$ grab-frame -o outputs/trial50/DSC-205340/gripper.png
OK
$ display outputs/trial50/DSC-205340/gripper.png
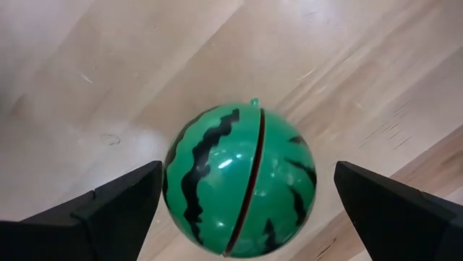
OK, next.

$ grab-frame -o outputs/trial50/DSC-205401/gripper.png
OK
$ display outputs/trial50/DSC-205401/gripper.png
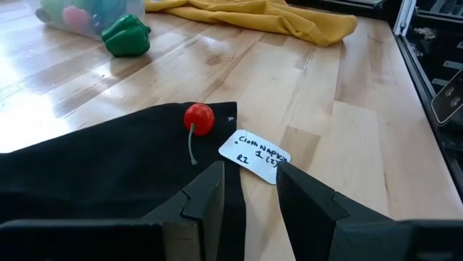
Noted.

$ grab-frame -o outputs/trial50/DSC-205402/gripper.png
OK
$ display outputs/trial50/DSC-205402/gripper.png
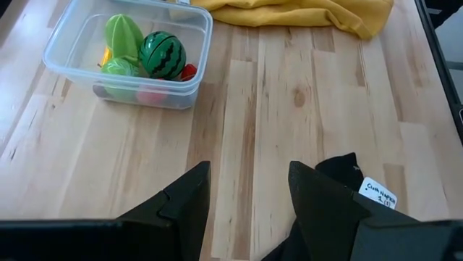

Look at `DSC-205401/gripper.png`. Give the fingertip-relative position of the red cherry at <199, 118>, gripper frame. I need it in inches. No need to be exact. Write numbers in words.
Left by one inch, up by zero inches, forward by three inches.
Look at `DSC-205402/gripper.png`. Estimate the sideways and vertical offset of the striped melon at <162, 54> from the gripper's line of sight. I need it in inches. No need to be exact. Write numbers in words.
Left by four inches, up by two inches.
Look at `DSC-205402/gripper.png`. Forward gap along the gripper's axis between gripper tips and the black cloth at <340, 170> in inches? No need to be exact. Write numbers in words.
Seven inches.
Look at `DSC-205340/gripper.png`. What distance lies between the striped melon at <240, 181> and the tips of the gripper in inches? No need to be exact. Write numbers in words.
One inch.
